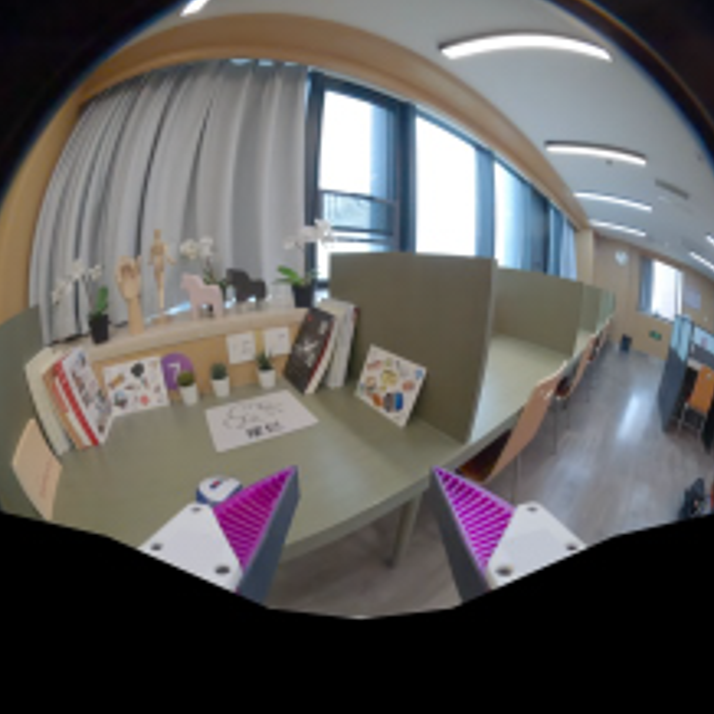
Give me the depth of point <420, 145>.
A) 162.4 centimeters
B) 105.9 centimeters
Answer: A
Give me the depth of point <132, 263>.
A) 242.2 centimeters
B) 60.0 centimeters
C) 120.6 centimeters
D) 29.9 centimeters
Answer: B
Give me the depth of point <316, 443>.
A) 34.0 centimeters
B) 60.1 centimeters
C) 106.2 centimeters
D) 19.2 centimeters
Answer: B
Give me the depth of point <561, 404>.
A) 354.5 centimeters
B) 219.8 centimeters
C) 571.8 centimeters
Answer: B
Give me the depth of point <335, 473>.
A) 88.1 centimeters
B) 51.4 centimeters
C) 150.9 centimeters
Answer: B
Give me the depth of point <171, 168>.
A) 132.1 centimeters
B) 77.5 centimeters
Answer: B
